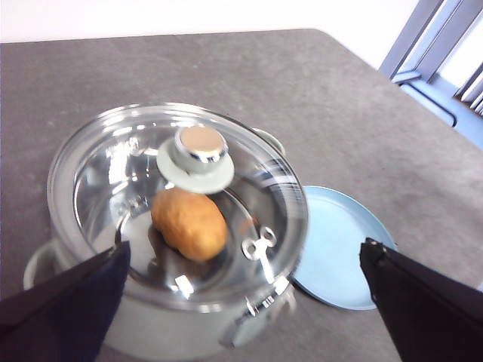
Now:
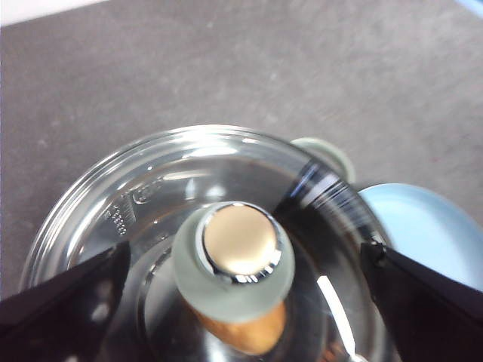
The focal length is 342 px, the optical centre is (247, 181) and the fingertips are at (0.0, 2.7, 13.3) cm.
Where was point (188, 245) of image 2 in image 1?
[168, 150]
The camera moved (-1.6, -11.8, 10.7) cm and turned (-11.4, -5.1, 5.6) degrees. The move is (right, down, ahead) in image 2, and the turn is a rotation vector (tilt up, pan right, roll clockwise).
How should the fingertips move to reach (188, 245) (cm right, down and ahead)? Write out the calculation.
Match in image 1: (168, 150)
Lens distortion: small
Without the rotation = (168, 150) rotated by (11.4, 5.1, -5.6) degrees = (191, 87)
Shift in y = 87 - 245 = -158 px
Pixels from centre = 87 - 181 = -94 px
Depth = (focal length × move down - pixels from centre × move ahead) / shift = (342 × (-11.8) - (-94) × 10.7) / (-158) = (-4035.6 - (-1005.8)) / (-158) = -3029.8 / (-158) = 19.2 cm
Right of the camera = (x - centre x) × depth / focal length = (188 - 247) × 19.2 / 342 = -3.3 cm
Down from the camera = (y - centre y) × depth / focal length = (245 - 181) × 19.2 / 342 = 3.6 cm
From the fingertips = (right, down, depth) - fingertips = (-3.3, 3.6, 19.2) - (0.0, 2.7, 13.3) = (-3.3, 0.9, 5.9) cm
Between the fingers? no
